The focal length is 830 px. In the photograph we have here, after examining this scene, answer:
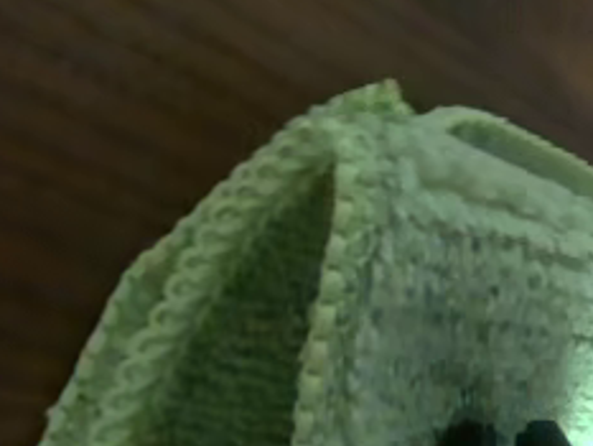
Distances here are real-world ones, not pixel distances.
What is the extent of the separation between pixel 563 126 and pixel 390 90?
0.033m

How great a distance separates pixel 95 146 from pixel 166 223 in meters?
0.011

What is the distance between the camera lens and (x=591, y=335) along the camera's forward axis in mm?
105

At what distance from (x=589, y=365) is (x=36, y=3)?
0.256 ft

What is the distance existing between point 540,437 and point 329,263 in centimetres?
2.9

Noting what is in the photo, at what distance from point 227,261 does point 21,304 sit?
20 mm

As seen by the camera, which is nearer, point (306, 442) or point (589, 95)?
point (306, 442)

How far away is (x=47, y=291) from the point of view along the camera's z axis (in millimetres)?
88

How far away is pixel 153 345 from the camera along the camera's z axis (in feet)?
0.277

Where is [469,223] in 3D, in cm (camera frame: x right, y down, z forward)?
(1.9, 0.0, 8.7)

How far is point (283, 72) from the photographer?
92 mm

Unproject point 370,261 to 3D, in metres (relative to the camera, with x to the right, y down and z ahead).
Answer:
(0.007, 0.004, 0.079)

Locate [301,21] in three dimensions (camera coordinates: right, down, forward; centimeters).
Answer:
(0.1, -2.2, 9.1)

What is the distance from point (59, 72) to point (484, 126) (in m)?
0.046

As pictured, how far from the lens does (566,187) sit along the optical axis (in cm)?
10.4

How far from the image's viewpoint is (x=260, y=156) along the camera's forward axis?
85 millimetres

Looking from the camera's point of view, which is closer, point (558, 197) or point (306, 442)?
point (306, 442)

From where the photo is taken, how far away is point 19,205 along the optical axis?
8.4 cm

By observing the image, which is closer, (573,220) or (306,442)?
(306,442)

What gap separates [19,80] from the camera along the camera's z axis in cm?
8.0

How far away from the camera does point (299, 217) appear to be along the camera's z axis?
0.278 feet
